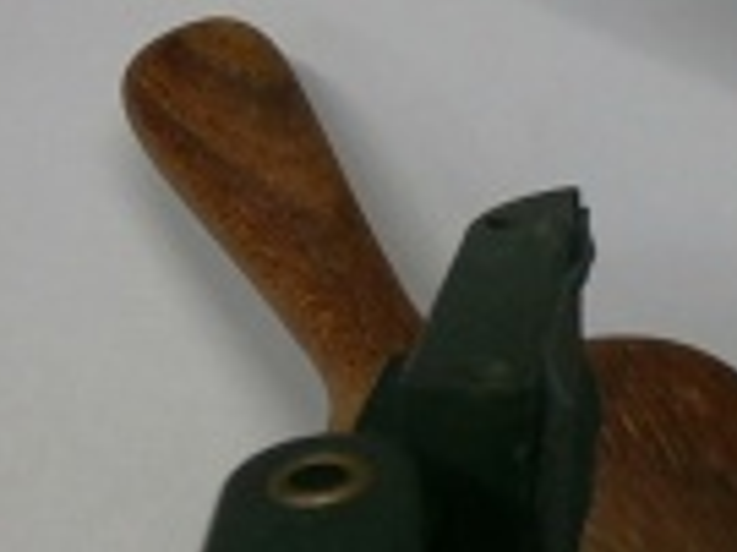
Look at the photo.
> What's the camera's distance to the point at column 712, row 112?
That's 220 millimeters.
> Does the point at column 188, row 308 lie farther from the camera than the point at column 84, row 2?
No.
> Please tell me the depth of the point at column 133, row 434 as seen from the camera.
Roughly 214 millimeters from the viewpoint.
